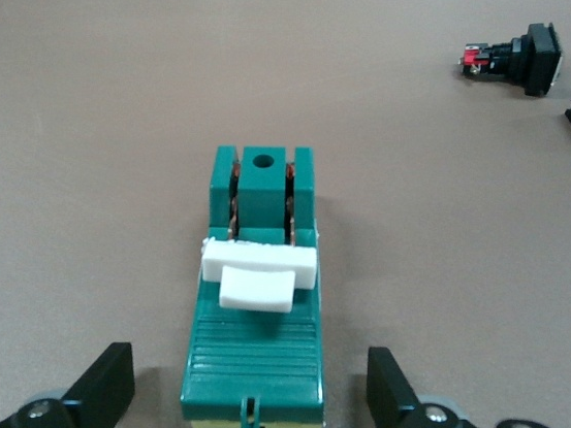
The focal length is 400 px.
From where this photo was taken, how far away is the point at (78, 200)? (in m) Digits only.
0.212
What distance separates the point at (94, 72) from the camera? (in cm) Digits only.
31.2
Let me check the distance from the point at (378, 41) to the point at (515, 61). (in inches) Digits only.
4.4
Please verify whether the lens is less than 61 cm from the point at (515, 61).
yes
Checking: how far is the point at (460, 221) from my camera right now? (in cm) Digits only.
20.7
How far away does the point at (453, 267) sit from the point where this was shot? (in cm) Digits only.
18.6
